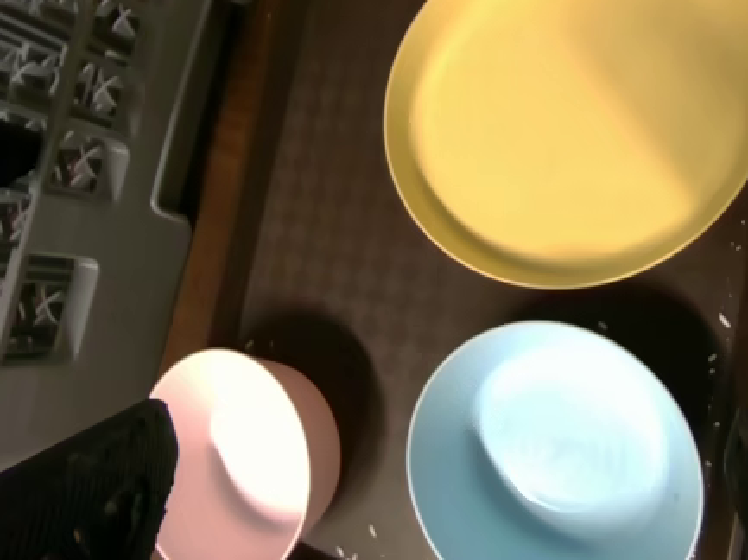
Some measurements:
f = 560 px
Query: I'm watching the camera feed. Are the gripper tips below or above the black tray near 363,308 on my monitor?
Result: below
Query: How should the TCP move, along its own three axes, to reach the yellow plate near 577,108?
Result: right by 6.6 cm / up by 1.8 cm / forward by 21.4 cm
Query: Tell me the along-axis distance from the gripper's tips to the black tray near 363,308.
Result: 20.3 cm
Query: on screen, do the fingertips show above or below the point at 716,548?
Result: above
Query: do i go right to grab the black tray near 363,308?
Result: no
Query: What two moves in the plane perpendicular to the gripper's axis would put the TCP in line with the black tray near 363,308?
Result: left by 4.7 cm / down by 9.3 cm
